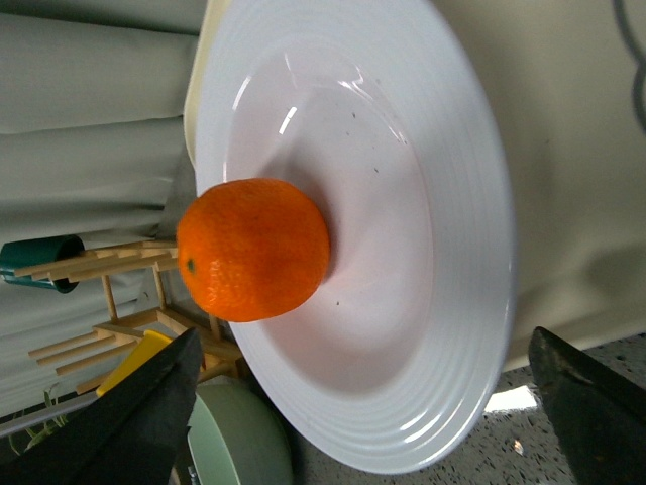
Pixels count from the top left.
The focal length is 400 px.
<question>Left/right offset of the orange at (252, 237) with respect to the end effector?
A) 40mm to the right B) 40mm to the left</question>
<answer>B</answer>
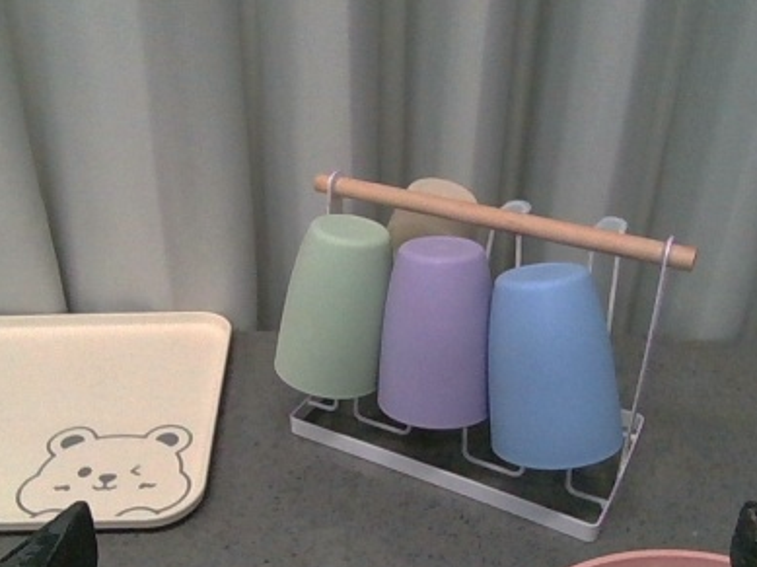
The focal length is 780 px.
<question>Left/right offset of the green cup at (341, 275) with respect to the end effector?</question>
<answer>6mm to the left</answer>
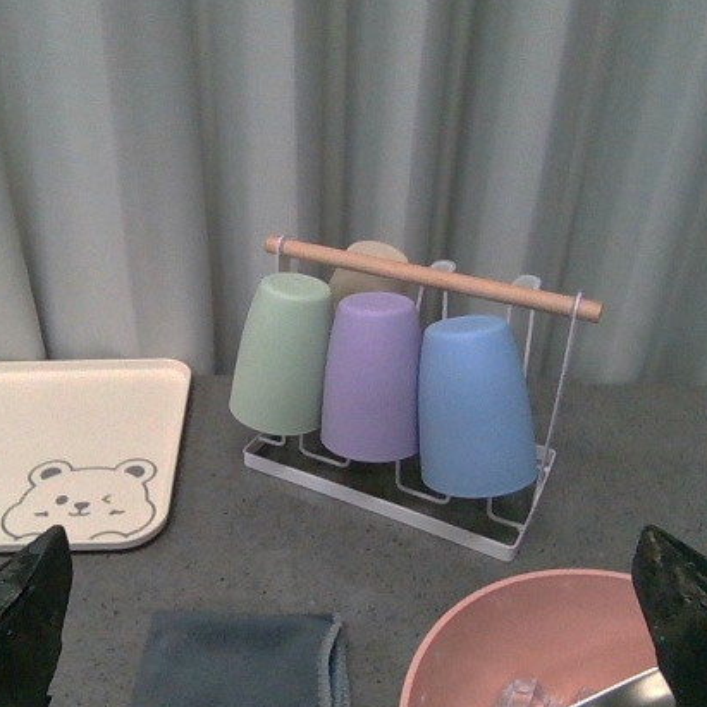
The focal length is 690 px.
<question>Left/right offset of the green cup at (276, 398) with respect to the end effector?</question>
<answer>14mm to the left</answer>
